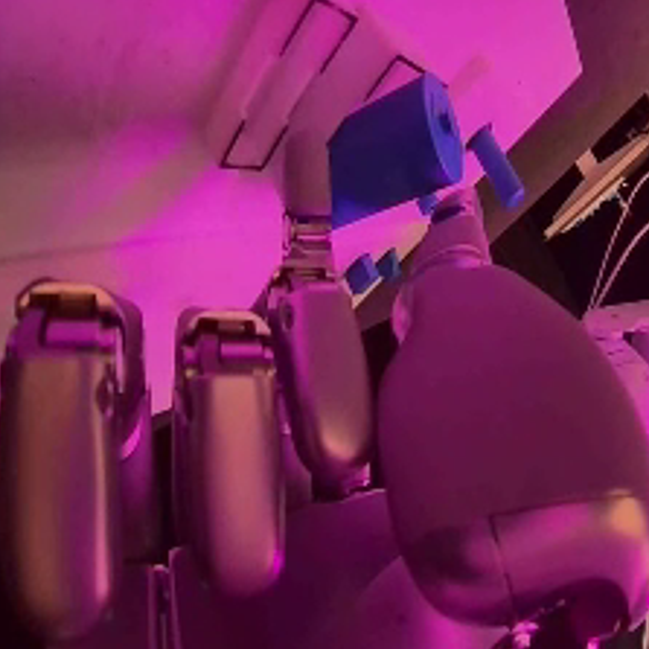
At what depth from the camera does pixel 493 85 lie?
18.9cm

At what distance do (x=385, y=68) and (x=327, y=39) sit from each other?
0.92 inches

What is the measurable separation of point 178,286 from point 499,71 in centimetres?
19.3

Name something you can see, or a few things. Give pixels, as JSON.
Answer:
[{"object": "small blue block", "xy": [394, 144]}]

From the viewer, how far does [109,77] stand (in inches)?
3.43

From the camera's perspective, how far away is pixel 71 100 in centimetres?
8.5

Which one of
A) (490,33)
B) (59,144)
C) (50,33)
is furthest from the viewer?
(490,33)

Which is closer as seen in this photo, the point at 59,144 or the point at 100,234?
the point at 59,144

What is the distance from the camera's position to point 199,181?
139 millimetres

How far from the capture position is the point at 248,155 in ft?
0.408

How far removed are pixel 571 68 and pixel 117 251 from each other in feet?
0.999

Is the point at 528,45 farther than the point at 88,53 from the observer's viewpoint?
Yes

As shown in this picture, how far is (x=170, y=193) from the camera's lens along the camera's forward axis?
13.6cm

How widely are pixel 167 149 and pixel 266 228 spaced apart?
0.075 metres

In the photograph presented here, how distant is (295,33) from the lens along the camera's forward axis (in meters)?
0.093

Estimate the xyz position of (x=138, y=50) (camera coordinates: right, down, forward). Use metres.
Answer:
(-0.050, -0.055, 0.086)

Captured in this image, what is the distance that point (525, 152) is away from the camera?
34.4 cm

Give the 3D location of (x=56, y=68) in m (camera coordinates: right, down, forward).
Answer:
(-0.068, -0.048, 0.076)
